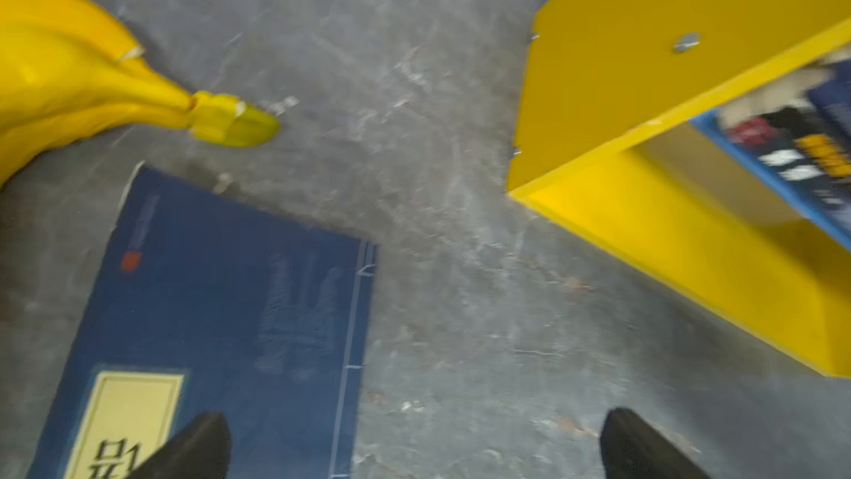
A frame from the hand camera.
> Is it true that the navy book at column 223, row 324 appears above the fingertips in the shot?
yes
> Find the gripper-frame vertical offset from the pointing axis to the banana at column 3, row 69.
7.2 centimeters up
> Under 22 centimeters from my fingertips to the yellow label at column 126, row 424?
yes
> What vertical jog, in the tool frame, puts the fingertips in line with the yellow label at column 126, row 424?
4.6 centimeters down
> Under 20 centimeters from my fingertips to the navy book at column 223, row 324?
yes
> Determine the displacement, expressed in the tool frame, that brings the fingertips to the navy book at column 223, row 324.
8.4 centimeters left; 3.2 centimeters down; 7.7 centimeters forward
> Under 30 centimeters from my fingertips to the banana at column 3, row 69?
yes
